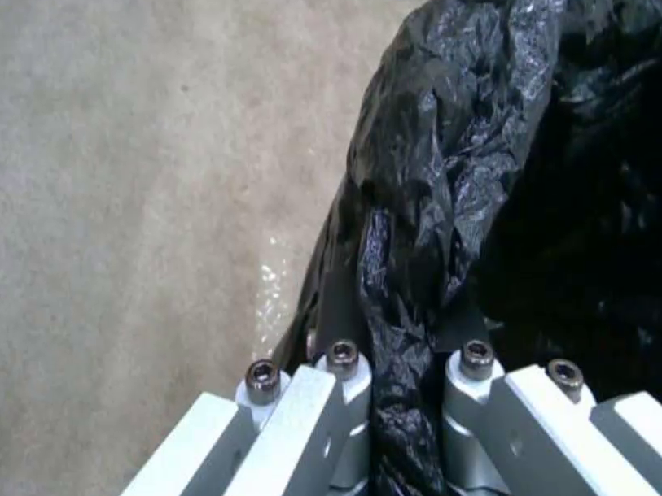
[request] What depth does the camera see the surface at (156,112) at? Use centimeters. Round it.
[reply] Around 51 cm.
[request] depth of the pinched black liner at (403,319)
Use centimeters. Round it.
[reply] Close to 10 cm.
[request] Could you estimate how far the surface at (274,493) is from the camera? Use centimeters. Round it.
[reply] Roughly 6 cm.
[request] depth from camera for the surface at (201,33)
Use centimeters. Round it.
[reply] 59 cm.
